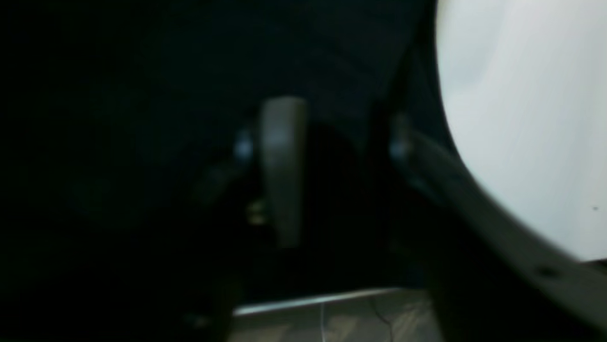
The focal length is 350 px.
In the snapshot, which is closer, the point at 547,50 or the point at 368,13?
the point at 368,13

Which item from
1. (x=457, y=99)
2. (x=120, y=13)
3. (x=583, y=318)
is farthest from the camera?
(x=457, y=99)

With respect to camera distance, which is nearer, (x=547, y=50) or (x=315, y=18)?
(x=315, y=18)

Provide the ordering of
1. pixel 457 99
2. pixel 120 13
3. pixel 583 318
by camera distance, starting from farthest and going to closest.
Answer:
1. pixel 457 99
2. pixel 120 13
3. pixel 583 318

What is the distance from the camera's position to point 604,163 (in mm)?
188

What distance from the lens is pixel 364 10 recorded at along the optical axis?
12.6 cm

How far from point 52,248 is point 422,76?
142 millimetres

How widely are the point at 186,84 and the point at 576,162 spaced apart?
0.667ft

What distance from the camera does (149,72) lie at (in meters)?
0.12

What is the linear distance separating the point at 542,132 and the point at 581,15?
66 mm

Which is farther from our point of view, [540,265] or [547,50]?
[547,50]

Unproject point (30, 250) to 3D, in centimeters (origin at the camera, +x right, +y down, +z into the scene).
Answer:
(-8.5, 2.5, 11.8)

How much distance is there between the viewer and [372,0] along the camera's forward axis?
12.6cm

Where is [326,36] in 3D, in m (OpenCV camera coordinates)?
(0.008, -0.049, 0.125)

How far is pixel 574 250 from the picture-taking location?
19.2 cm

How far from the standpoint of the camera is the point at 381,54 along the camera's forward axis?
129 millimetres

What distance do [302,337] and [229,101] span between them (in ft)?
3.44

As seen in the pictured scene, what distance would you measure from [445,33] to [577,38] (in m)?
0.08

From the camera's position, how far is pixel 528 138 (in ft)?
0.57

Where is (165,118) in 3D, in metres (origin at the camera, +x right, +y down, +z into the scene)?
(-0.045, -0.018, 0.120)

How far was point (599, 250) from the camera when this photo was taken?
196 millimetres

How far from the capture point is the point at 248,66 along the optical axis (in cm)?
12.2

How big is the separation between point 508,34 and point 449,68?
0.04 m
